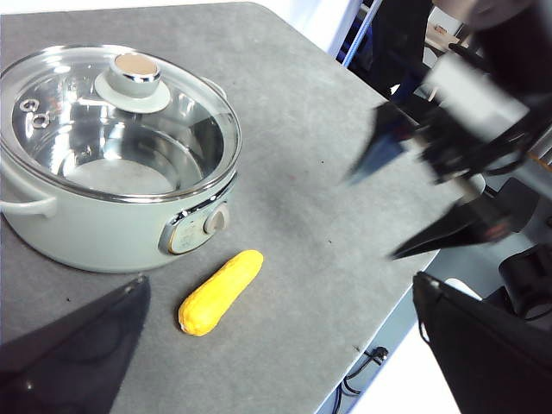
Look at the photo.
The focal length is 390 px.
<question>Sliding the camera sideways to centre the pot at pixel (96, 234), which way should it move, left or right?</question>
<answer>Left.</answer>
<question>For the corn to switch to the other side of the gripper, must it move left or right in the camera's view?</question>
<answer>Right.</answer>
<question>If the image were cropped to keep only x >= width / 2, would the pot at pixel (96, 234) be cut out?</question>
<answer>Yes.</answer>
